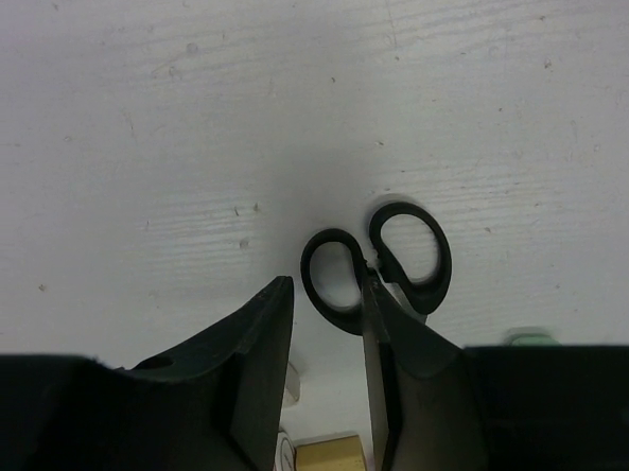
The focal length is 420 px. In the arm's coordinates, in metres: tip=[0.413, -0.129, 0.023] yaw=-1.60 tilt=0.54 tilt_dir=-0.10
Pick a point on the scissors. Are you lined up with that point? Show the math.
Scissors: at (425, 296)
Where the gripper would land: (325, 262)
Error right in the picture ≈ 0.041 m
Error up in the picture ≈ -0.016 m
Picture right, in the arm's axes = (cos(yaw), sin(yaw)) = (cos(-1.60), sin(-1.60)) = (-0.029, -1.000)
Picture up, in the arm's axes = (-sin(yaw), cos(yaw)) = (1.000, -0.029)
Move = error right * picture right + error up * picture up = 0.041 * (-0.029, -1.000) + (-0.016) * (1.000, -0.029) = (-0.017, -0.041) m
Goal = tip + move = (0.413, -0.129) + (-0.017, -0.041) = (0.396, -0.170) m
Distance to move = sqrt((-0.017)^2 + (-0.041)^2) = 0.044 m
Lined up (within 0.02 m)? 0.044 >= 0.02, so no
